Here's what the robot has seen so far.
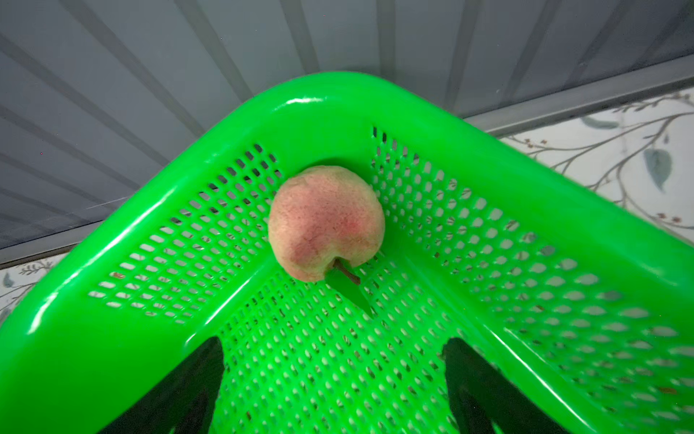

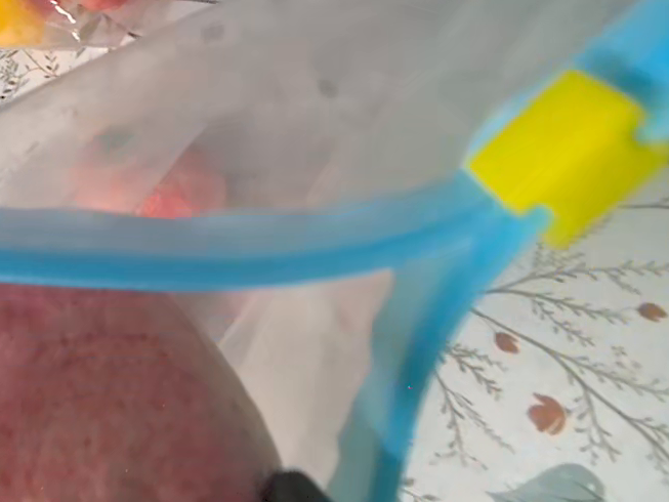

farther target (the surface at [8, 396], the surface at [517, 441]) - The surface at [517, 441]
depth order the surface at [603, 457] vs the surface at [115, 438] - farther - The surface at [603, 457]
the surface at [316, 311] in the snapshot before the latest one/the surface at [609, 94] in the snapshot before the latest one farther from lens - The surface at [609, 94] in the snapshot before the latest one
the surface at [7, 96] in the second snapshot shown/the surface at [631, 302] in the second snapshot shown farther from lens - The surface at [7, 96] in the second snapshot shown
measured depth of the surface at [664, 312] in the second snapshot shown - 29.9 centimetres
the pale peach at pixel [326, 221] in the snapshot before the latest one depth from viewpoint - 13.0 centimetres
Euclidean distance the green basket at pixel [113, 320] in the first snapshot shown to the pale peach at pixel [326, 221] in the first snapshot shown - 14.2 centimetres
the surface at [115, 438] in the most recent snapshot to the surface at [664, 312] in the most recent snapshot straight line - 24.7 centimetres
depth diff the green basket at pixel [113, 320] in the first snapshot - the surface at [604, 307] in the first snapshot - 5.3 centimetres
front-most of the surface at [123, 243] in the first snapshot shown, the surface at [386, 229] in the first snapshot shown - The surface at [123, 243] in the first snapshot shown
